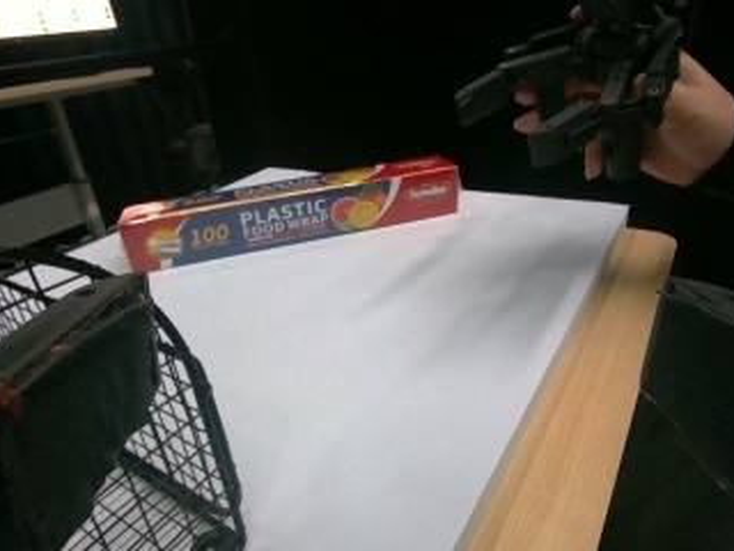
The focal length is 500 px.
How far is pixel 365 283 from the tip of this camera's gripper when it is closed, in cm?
30.8

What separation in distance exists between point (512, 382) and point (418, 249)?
0.657 feet

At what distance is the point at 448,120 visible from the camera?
85.5 cm

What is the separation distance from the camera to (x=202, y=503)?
228 mm

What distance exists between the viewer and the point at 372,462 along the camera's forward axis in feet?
0.828

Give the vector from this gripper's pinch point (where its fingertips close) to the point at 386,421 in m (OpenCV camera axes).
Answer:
(0.004, 0.074, 0.164)

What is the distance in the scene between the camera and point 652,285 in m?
0.423

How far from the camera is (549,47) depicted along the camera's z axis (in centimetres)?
35.5

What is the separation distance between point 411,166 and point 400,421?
1.056 feet

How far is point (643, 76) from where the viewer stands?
29.8cm

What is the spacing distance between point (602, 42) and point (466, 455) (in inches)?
10.61

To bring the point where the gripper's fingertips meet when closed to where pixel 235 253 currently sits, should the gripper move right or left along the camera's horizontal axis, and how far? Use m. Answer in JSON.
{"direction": "left", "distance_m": 0.138}

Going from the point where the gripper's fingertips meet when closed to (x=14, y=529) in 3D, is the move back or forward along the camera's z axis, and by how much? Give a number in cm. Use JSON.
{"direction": "back", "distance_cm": 5.7}

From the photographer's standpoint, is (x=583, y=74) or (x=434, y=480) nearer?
(x=434, y=480)

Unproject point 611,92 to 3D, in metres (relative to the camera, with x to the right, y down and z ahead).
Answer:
(0.140, -0.105, 0.289)

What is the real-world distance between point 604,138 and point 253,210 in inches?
12.05

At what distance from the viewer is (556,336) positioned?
0.337 meters

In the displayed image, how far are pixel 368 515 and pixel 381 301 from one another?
190 mm

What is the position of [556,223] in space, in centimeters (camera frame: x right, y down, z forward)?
(18.9, -5.1, 50.2)

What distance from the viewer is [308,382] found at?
0.313 m

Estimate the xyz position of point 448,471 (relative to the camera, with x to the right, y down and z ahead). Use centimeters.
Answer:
(4.0, 9.6, 24.5)

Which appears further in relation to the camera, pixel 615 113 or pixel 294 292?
pixel 294 292

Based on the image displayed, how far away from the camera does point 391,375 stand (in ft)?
1.029

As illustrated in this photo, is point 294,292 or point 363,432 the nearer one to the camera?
point 363,432

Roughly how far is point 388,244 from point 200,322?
194 millimetres
